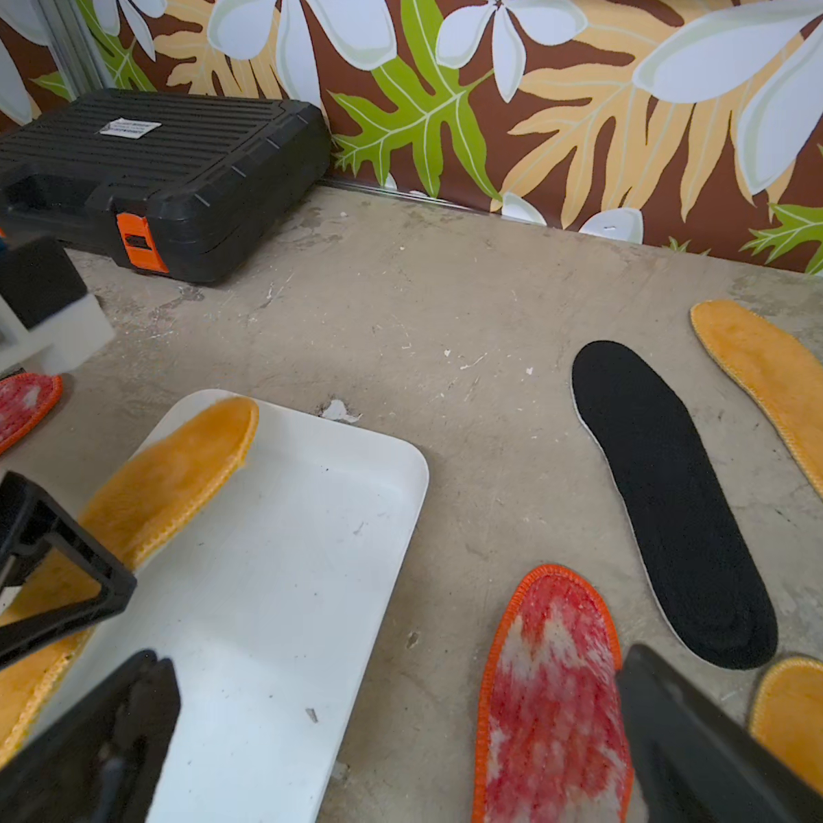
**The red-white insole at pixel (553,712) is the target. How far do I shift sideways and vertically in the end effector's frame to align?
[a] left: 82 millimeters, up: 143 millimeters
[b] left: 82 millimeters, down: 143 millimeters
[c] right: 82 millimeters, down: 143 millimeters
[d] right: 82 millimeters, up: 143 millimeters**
[c]

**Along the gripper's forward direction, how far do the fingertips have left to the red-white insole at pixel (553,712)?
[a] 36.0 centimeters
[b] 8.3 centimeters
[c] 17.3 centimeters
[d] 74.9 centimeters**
[b]

